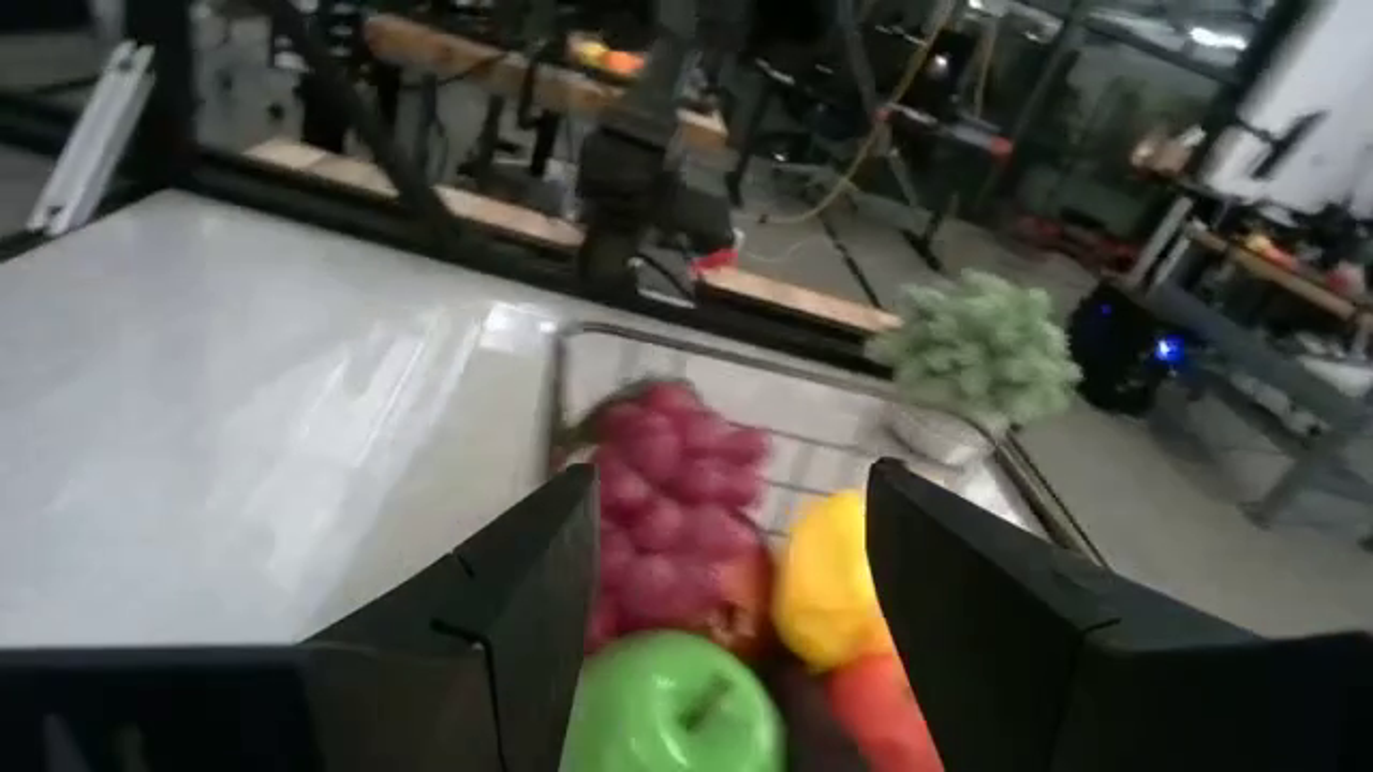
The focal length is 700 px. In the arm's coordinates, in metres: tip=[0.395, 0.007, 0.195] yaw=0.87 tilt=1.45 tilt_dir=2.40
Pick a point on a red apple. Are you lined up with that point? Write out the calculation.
Red apple: at (874, 706)
Where the gripper would land if it went straight down: below the image
Gap right in the image ≈ 0.105 m
Gap up in the image ≈ 0.079 m
Image right, in the arm's axes = (cos(yaw), sin(yaw)) = (cos(0.87), sin(0.87)) = (0.645, 0.764)
Image up, in the arm's axes = (-sin(yaw), cos(yaw)) = (-0.764, 0.645)
Move = gap right × image right + gap up × image up = 0.105 × (0.645, 0.764) + 0.079 × (-0.764, 0.645) = (0.007, 0.131) m
Goal = tip + move = (0.395, 0.007) + (0.007, 0.131) = (0.402, 0.138) m
Distance to move = √(0.007² + 0.131²) = 0.131 m
Lined up (within 0.02 m)? 0.131 ≥ 0.02, so no
